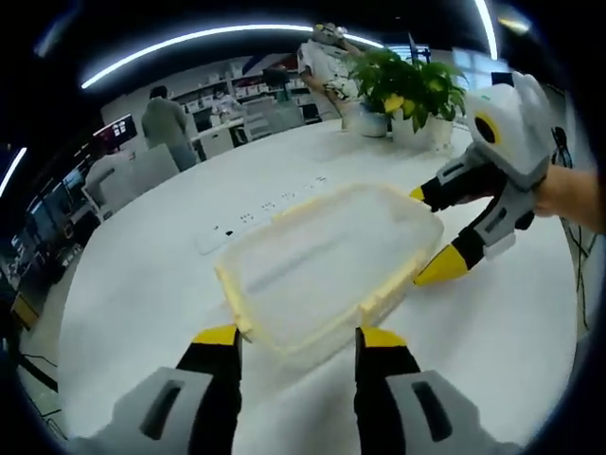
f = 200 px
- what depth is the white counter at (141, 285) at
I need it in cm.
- around 23.6 centimetres
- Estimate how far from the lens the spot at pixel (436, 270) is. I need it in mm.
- around 131 millimetres
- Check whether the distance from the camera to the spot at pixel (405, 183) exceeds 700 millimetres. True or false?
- false
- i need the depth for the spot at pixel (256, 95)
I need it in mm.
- around 4700 millimetres
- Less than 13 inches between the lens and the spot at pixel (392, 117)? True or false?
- false
